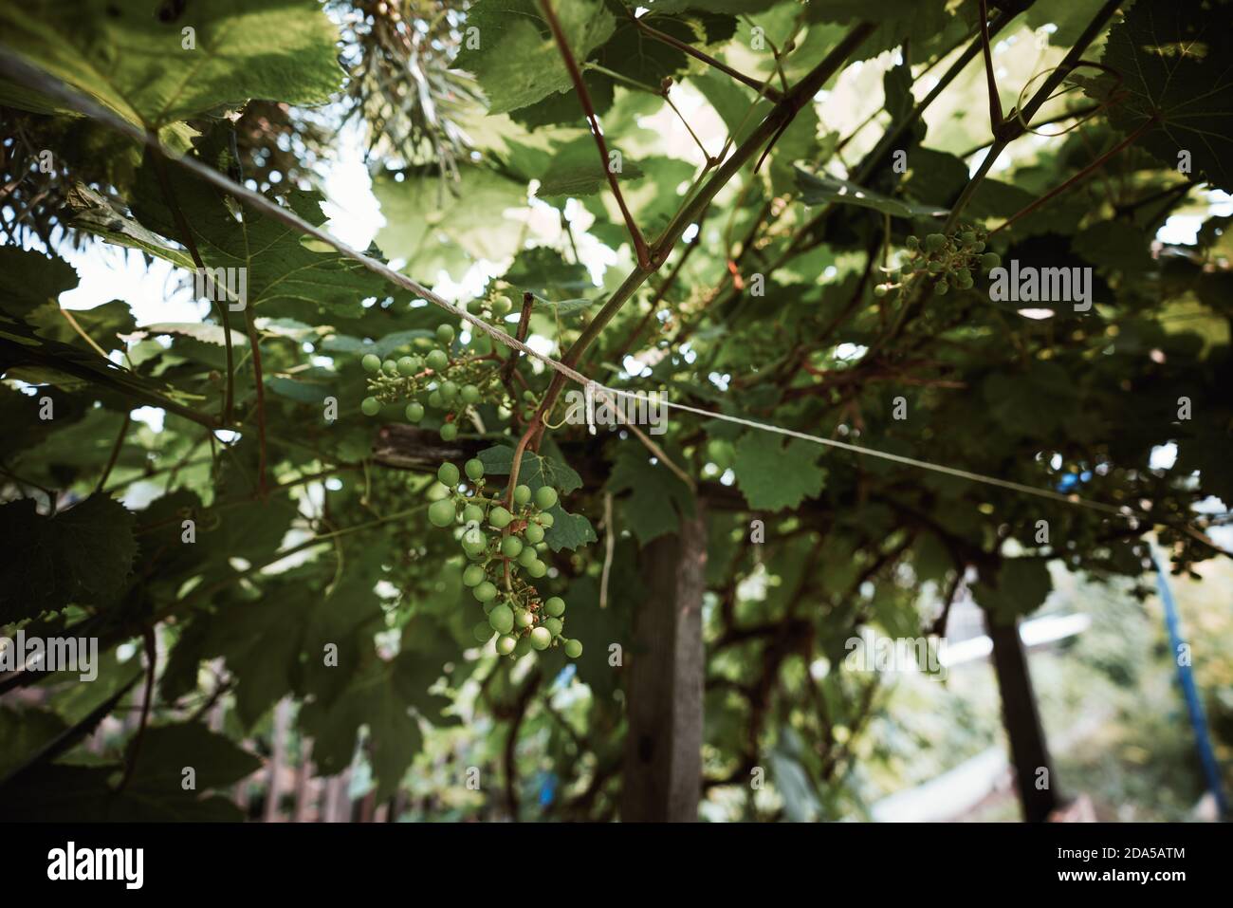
<question>Can I get the width of the bunch of unripe grapes at (502, 559)? Tell me briefly.</question>
<answer>Somewhere near 7.0 centimeters.</answer>
<question>Quick check: width of the wooden post at (666, 682)? Tell me briefly.</question>
<answer>Around 8.9 centimeters, I'd say.</answer>
<question>Tell me how long the bunch of unripe grapes at (502, 559) is, end to end. Answer in a sentence.</question>
<answer>It's about 13.5 centimeters long.</answer>
